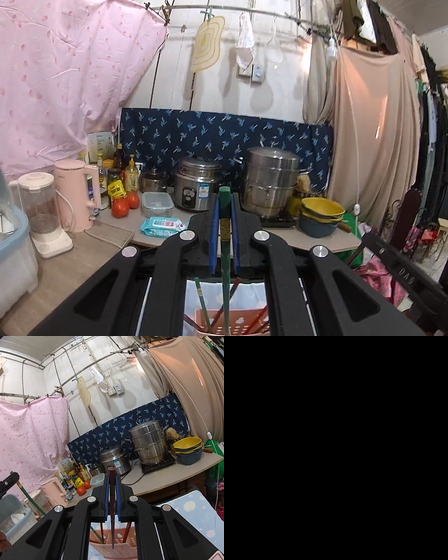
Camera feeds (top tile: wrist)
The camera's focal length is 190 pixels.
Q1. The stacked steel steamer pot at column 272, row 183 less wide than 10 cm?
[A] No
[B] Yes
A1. A

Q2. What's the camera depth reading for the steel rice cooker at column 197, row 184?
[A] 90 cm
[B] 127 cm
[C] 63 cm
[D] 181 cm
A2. A

